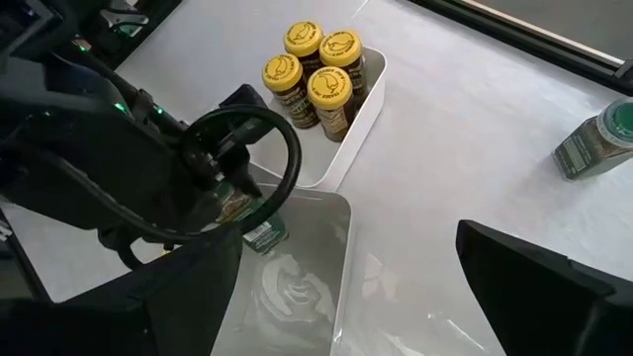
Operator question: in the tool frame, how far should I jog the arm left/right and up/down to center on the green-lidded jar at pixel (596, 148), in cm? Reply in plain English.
Aligning the claw with the green-lidded jar at pixel (596, 148) in the gripper's frame takes 25.1 cm right and 2.3 cm down.
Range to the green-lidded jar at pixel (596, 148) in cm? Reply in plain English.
Judging by eye, the green-lidded jar at pixel (596, 148) is 30.2 cm from the camera.
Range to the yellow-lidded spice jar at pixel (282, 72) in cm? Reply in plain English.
Judging by eye, the yellow-lidded spice jar at pixel (282, 72) is 38.0 cm from the camera.
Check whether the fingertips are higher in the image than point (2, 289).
Yes.
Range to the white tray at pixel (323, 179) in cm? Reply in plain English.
Judging by eye, the white tray at pixel (323, 179) is 36.0 cm from the camera.
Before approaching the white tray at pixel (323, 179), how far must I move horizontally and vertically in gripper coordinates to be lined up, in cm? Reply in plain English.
The in-plane displacement from the gripper axis to the white tray at pixel (323, 179) amounts to 0.9 cm left and 7.1 cm down.
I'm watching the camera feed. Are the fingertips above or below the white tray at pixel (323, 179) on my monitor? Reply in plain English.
The fingertips appear below the white tray at pixel (323, 179) in the image.
